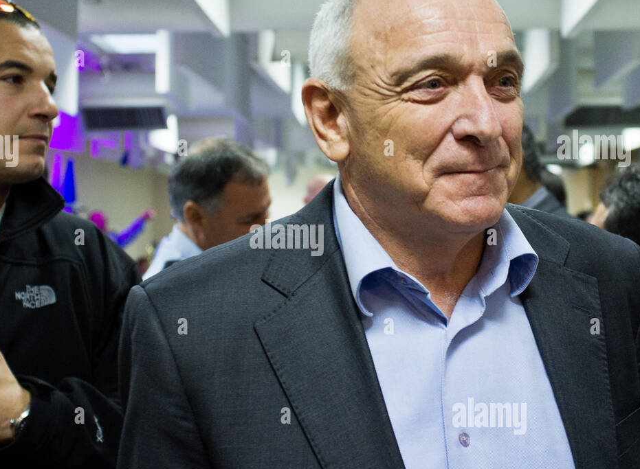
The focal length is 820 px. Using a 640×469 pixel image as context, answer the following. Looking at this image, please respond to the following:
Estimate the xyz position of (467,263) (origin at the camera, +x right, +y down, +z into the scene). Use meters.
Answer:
(0.27, 0.05, 1.52)

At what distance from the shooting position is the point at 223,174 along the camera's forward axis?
3.59m

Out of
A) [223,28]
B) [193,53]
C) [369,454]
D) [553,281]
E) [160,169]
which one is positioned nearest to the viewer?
[369,454]

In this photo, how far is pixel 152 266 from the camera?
4.00 meters

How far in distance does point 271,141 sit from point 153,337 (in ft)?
38.5

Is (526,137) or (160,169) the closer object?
(526,137)

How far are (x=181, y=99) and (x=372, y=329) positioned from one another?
7.20 m

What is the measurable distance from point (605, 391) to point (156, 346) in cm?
77

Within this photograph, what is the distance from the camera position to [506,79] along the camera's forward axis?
1483 millimetres

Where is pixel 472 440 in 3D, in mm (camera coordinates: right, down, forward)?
(249, 337, 1330)

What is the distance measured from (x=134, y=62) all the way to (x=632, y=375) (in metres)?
9.42

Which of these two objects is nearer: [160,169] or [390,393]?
[390,393]

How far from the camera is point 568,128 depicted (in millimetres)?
11602

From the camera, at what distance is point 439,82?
1.42 m

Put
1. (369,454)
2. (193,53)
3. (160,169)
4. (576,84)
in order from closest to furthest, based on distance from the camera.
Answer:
(369,454) < (193,53) < (576,84) < (160,169)

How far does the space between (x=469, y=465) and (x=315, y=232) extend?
1.62 ft

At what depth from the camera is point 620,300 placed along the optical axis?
152 cm

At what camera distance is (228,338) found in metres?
1.35

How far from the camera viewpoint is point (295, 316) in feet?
4.49

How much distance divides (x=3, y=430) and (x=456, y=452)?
3.03 feet

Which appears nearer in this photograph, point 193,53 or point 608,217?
point 608,217

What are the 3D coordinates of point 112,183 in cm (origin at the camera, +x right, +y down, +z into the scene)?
(-437, -107, 1709)

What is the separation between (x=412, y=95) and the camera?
142 centimetres
